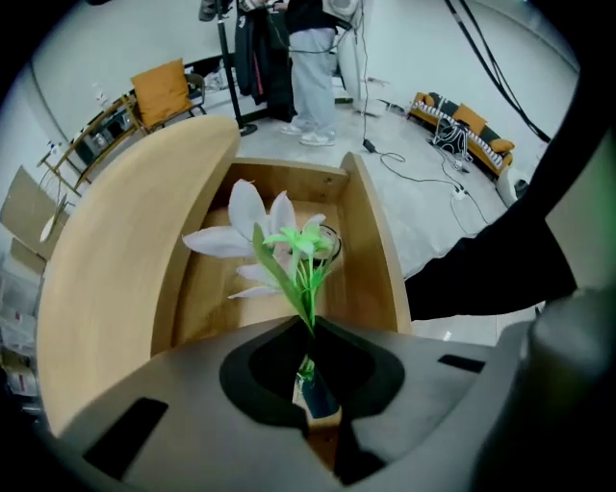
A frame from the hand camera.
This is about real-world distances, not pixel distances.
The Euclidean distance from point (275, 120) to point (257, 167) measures 62.5 in.
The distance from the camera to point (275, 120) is 47.7 in.
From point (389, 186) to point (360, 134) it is 30.2 in.
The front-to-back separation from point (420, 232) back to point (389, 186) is 5.3 in.
